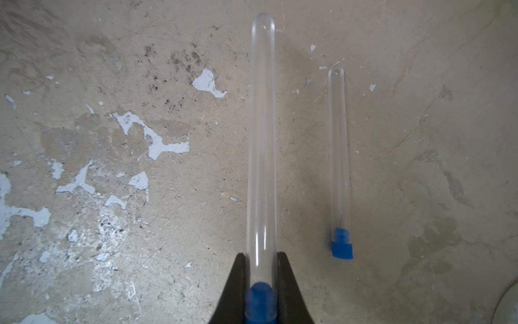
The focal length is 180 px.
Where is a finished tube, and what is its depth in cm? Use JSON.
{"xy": [339, 157], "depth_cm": 17.0}
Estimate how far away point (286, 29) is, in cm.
18.2
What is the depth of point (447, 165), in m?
0.182
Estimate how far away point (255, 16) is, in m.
0.180
